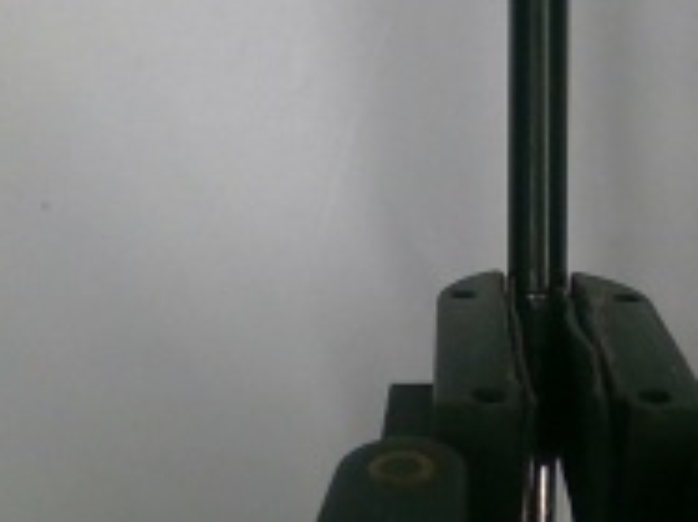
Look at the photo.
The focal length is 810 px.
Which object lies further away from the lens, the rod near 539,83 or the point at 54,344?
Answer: The point at 54,344 lies farther out.
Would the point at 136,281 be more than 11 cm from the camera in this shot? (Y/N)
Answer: Y.
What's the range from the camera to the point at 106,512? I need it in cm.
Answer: The point at 106,512 sits about 14.6 cm away.
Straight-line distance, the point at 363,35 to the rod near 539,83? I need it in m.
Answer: Just about 0.061 m.
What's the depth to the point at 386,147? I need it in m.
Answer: It's about 0.138 m away.
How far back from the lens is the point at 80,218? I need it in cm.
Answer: 14.6 cm, roughly.
